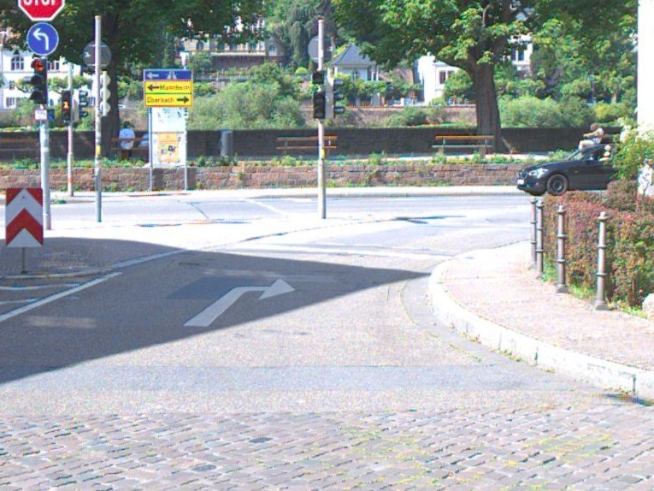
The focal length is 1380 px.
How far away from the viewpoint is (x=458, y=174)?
44354 millimetres

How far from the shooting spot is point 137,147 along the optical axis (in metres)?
44.5

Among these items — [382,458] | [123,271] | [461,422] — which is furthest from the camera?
[123,271]

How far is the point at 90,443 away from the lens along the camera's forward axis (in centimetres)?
786

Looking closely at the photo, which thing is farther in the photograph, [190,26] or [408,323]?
[190,26]

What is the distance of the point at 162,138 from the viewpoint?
42.7 m

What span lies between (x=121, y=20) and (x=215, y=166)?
591 centimetres

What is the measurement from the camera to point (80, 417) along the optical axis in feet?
28.7

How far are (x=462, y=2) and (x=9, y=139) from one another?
17.5 meters

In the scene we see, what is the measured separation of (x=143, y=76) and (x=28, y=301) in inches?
1065

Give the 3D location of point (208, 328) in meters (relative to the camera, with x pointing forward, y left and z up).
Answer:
(13.41, 1.16, -0.76)

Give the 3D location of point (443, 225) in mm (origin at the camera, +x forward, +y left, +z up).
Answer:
(28544, -2378, 399)

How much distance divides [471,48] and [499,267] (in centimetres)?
3417

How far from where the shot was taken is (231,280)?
1770 cm

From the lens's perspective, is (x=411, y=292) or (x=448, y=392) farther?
(x=411, y=292)

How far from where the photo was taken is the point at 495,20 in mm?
52552

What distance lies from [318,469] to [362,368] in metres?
3.57

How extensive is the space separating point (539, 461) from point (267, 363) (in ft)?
13.0

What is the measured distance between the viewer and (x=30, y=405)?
9.07 meters

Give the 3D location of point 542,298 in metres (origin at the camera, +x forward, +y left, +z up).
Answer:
(14.33, -2.21, -0.52)

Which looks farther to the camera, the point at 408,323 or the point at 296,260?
the point at 296,260

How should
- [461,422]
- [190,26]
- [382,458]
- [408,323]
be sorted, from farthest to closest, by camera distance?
[190,26] → [408,323] → [461,422] → [382,458]

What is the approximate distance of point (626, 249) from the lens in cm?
1339
